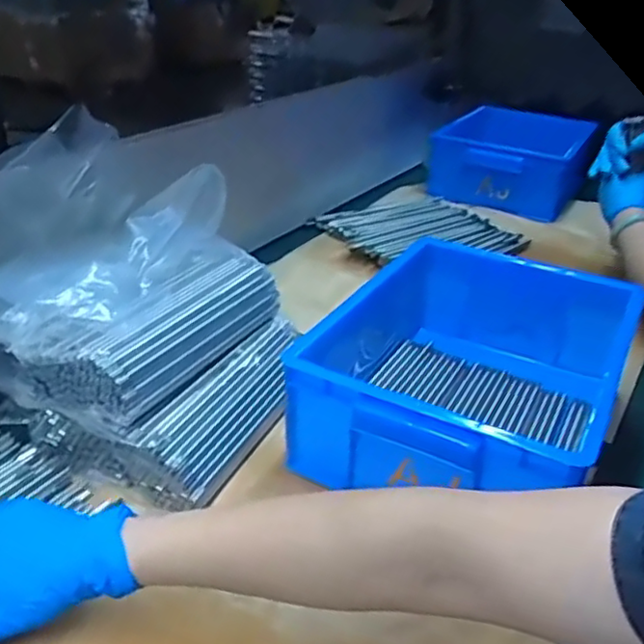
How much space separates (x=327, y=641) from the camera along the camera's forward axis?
1.561 ft

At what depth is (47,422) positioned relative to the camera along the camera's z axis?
60.5 centimetres

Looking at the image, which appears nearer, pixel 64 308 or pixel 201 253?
pixel 64 308

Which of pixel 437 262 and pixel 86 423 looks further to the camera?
pixel 437 262

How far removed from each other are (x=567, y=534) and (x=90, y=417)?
394 mm

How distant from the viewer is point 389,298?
767 millimetres

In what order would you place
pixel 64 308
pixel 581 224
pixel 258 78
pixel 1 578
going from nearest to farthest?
pixel 1 578 → pixel 64 308 → pixel 581 224 → pixel 258 78

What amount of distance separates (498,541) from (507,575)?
1.7 cm

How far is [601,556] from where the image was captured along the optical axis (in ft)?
1.097

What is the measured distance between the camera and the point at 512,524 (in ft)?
1.188

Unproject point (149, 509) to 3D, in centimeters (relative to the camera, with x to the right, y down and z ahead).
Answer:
(-15.1, 16.5, 58.4)

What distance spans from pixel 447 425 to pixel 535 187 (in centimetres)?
86.4

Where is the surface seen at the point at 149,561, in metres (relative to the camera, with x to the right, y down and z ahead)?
(-0.109, 0.152, 0.422)

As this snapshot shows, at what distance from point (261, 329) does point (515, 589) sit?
0.405 m

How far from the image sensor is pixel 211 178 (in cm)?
74.5

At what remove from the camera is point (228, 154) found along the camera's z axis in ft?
4.632

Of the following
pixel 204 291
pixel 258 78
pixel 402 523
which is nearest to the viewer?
pixel 402 523

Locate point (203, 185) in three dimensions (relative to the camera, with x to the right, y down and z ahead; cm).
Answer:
(-13.3, -15.4, 74.8)

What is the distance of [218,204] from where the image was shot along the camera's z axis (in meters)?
0.770

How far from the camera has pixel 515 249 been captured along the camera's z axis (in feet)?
3.611

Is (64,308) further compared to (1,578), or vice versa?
(64,308)

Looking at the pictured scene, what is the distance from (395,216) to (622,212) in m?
0.391

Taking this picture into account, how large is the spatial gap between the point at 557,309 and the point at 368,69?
0.854 meters
